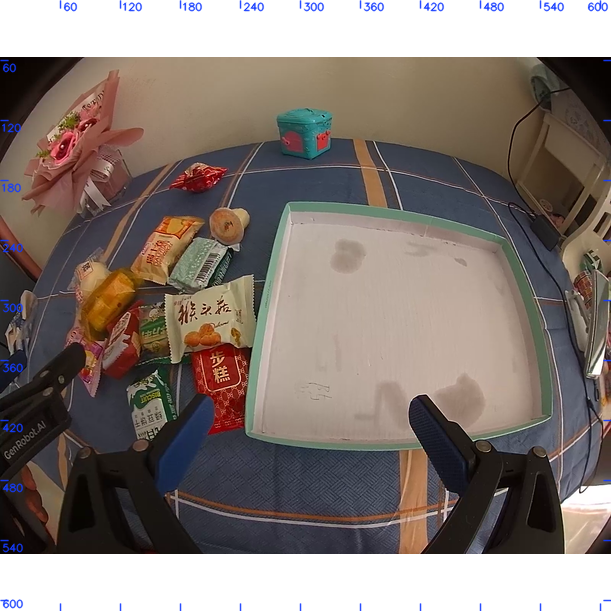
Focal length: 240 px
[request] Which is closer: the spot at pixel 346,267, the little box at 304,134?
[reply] the spot at pixel 346,267
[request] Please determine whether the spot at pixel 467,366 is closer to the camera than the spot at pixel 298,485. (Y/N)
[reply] N
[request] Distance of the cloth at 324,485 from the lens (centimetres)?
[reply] 14.5 cm
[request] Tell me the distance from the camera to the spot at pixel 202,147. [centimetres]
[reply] 40.1 cm
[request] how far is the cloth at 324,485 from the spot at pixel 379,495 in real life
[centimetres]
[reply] 4.4 cm
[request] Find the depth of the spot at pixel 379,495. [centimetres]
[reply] 14.0 cm
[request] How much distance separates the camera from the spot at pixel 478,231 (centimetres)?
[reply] 21.9 cm
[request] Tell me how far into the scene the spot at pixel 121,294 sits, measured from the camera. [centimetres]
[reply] 19.9 cm
